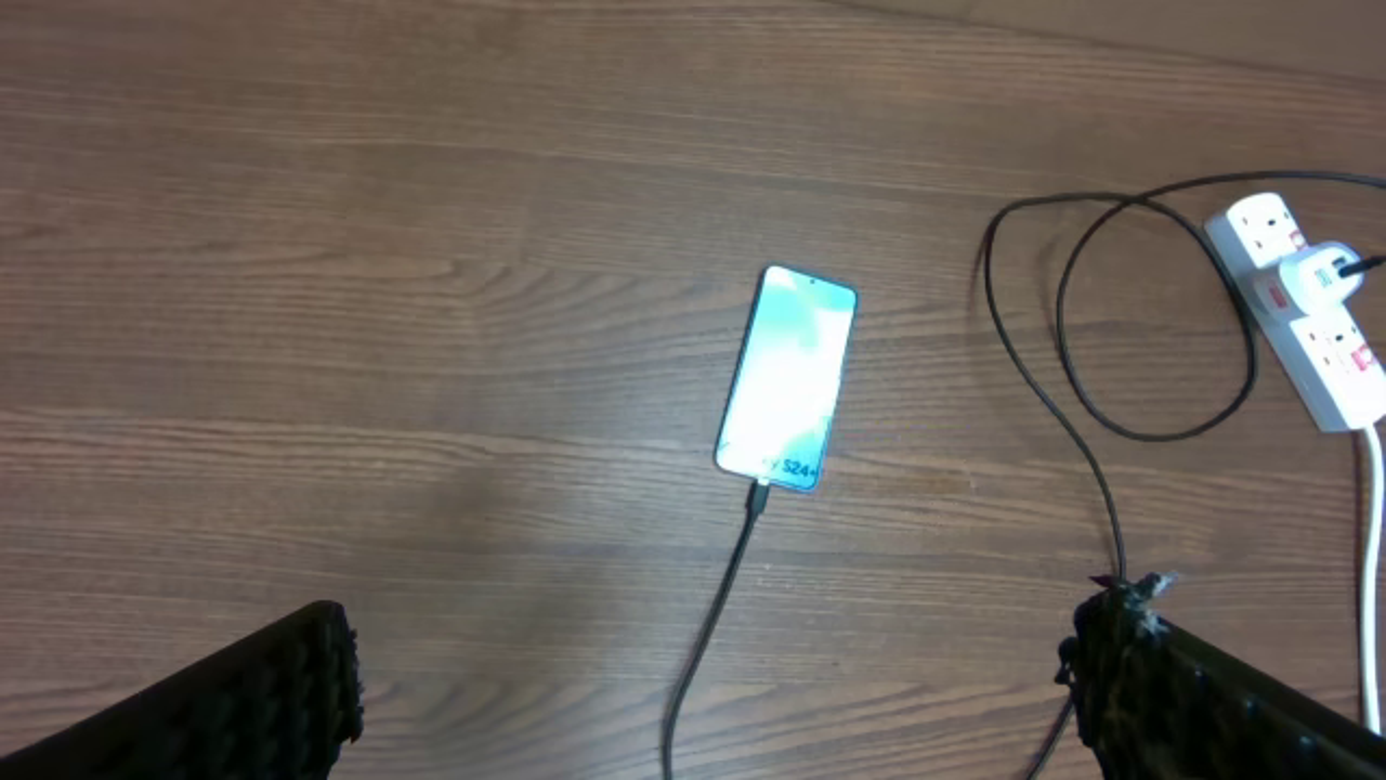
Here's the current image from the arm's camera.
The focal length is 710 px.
[request] how wide would u say the phone at (772, 443) is
Answer in centimeters. Tell me briefly.
[reply] Best guess: 7.4 centimetres.
[request] Checking: how far is the phone at (772, 443) from my camera right now in centimeters? Answer in a sentence.
[reply] That's 50.4 centimetres.
[request] The phone at (772, 443): how long in centimeters? Tell me briefly.
[reply] Somewhere around 15.6 centimetres.
